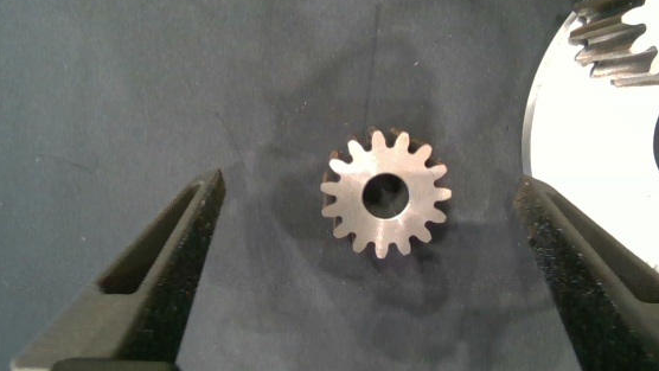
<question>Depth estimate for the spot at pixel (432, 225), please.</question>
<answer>The scene depth at the spot at pixel (432, 225) is 15.1 cm.</answer>
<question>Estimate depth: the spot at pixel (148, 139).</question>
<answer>The spot at pixel (148, 139) has a depth from the camera of 14.7 cm.</answer>
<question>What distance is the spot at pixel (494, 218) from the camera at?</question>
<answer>The distance from the camera to the spot at pixel (494, 218) is 14.9 cm.</answer>
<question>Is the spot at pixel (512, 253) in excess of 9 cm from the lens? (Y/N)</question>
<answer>Y</answer>
